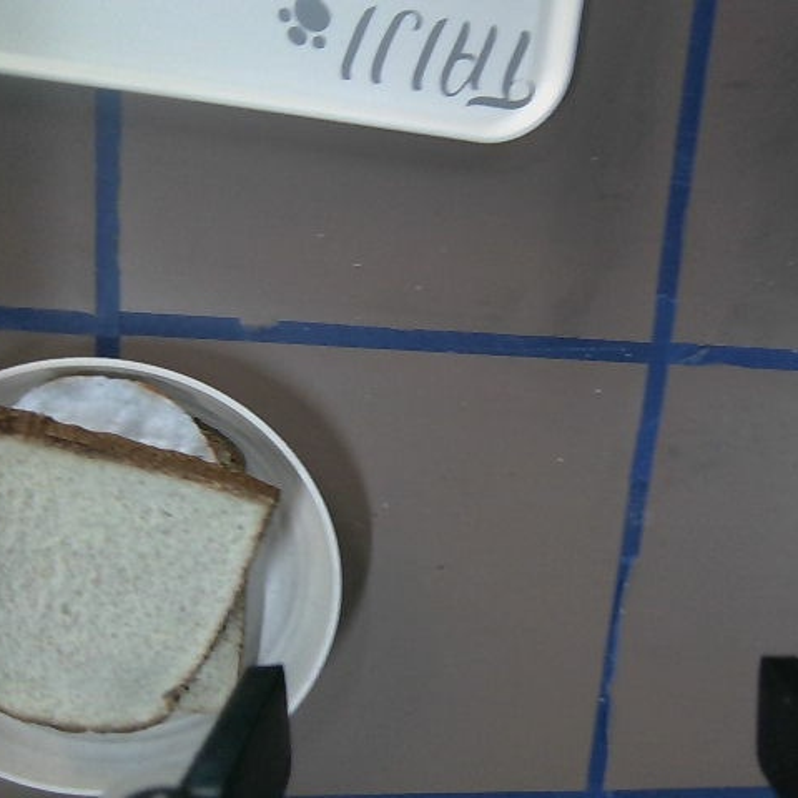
Question: How far does the TCP still need to travel forward to reach the level of the plate seen at column 296, row 582?
Answer: 18.9cm

Question: how much left or right till im lined up with the plate seen at column 296, row 582
Answer: Left: 8.7cm

